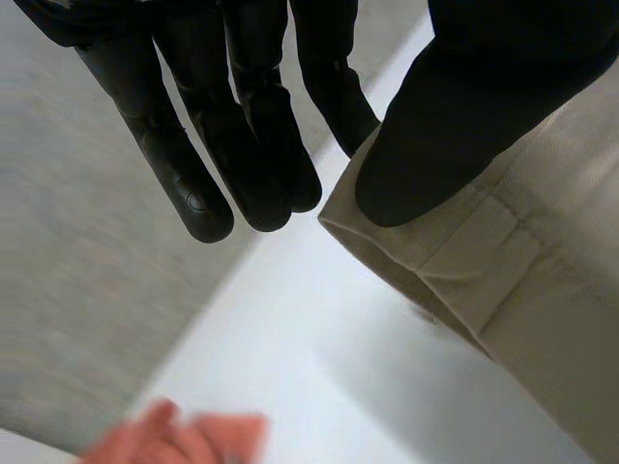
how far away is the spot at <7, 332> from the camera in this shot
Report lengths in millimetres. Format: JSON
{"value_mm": 577}

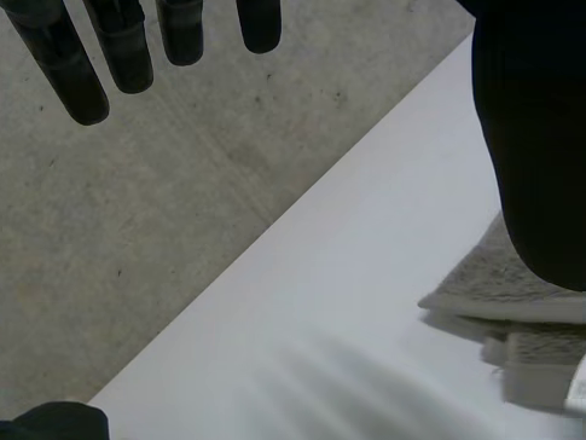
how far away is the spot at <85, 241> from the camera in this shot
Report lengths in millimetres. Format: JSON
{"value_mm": 604}

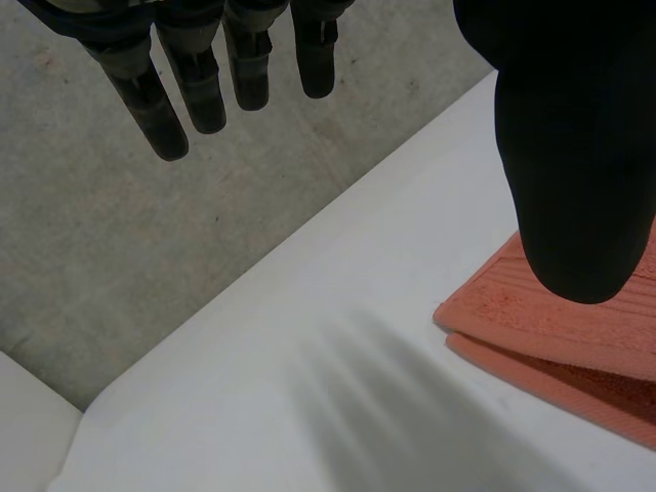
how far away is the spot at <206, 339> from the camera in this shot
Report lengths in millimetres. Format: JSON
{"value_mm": 539}

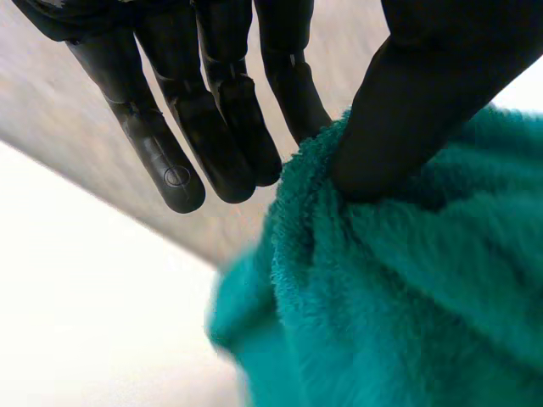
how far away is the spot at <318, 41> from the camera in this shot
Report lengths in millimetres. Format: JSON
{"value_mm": 479}

